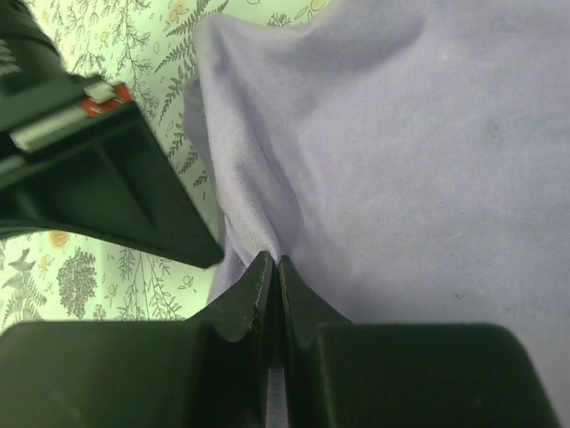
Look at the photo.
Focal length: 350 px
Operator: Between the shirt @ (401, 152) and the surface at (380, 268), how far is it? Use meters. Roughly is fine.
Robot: 0.05 meters
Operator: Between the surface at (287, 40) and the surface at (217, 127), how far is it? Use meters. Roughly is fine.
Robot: 0.05 meters
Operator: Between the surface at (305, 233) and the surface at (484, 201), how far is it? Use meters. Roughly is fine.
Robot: 0.08 meters
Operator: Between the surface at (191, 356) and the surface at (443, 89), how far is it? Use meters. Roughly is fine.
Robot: 0.15 meters
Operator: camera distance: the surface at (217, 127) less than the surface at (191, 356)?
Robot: Nope
